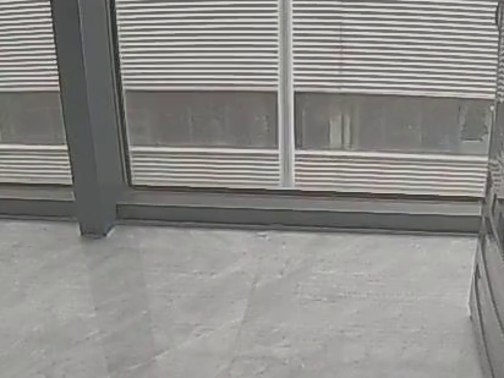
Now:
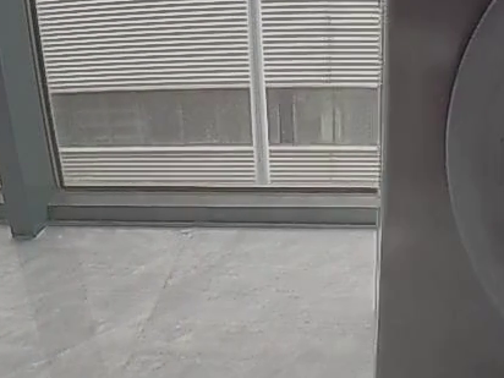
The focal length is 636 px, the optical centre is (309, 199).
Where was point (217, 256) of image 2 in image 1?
[299, 260]
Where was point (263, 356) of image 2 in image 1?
[366, 362]
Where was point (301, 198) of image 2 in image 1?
[377, 204]
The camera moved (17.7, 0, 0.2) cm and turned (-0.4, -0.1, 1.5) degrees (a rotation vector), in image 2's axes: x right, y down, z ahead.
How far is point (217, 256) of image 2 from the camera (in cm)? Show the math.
Match in image 1: (299, 260)
Lens distortion: small
Without the rotation = (299, 260) rotated by (0.4, 0.1, -1.5) degrees = (302, 256)
Disparity in x = 302 - 217 = 85 px
Pixels from centre = 302 - 309 = -7 px
Depth = (focal length * move right - pixels from centre * move ahead) / disparity = (636 * 17.7 - (-7) * 0.2) / 85 = (11257.2 - (-1.4)) / 85 = 11258.6 / 85 = 132.5 cm
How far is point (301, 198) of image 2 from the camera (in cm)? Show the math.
Match in image 1: (377, 204)
Lens distortion: small
Without the rotation = (377, 204) rotated by (0.4, 0.1, -1.5) degrees = (378, 198)
Disparity in x = 378 - 301 = 77 px
Pixels from centre = 378 - 309 = 69 px
Depth = (focal length * move right - pixels from centre * move ahead) / disparity = (636 * 17.7 - 69 * 0.2) / 77 = (11257.2 - 13.8) / 77 = 11243.4 / 77 = 146.0 cm
